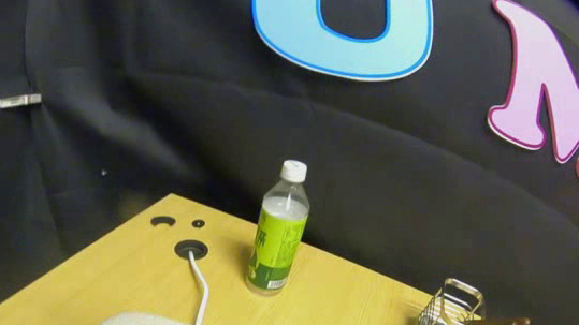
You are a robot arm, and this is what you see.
How far back from the lens is the point at (318, 143)?
1) 0.371 m
2) 0.629 m
Answer: 2
How much is the distance from the green-labelled bottle at (278, 230) to the point at (303, 242)?
1) 0.071 m
2) 0.121 m
3) 0.205 m
Answer: 3
Estimate how far the point at (335, 311) lies from the point at (465, 270) in the physical scene.
1) 0.305 m
2) 0.535 m
Answer: 1
What's the depth to the green-labelled bottle at (278, 230)?
1) 0.726 m
2) 0.450 m
3) 1.171 m
Answer: 2
I want to know how far the point at (318, 143) is from the point at (419, 315).
1) 0.362 m
2) 0.234 m
3) 0.872 m
4) 0.562 m
Answer: 1
Let me know the depth of the point at (391, 54).
1) 1.160 m
2) 0.544 m
Answer: 2
Not the pixel distance, the real one: how far is the point at (391, 54) from the point at (352, 260)?
1) 0.645 m
2) 0.438 m
Answer: 2
